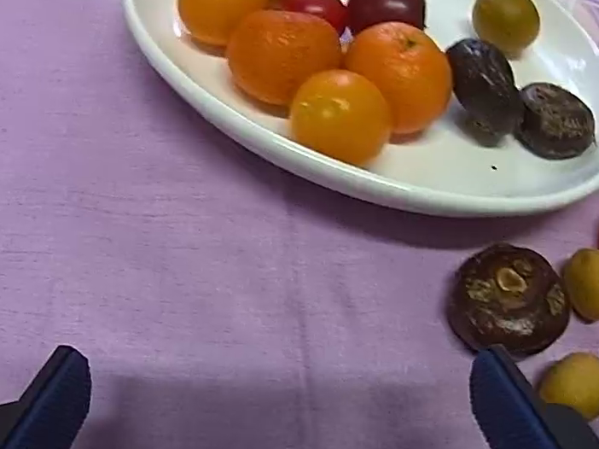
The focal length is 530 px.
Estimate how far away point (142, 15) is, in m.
0.19
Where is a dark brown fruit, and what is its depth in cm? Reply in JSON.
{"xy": [507, 297], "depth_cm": 15.6}
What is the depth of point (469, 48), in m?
0.20
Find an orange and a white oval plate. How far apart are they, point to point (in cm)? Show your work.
Orange: at (393, 54), depth ≈ 18.6 cm
White oval plate: at (436, 173), depth ≈ 20.2 cm
Gap across the image ≈ 4.8 cm
Depth gap = 20.2 - 18.6 = 1.6 cm
Total distance = √(gap across the image² + depth gap²) = √(4.8² + 1.6²) = 5.1 cm
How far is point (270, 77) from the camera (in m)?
0.19
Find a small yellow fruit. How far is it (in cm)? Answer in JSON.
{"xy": [578, 381], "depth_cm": 14.3}
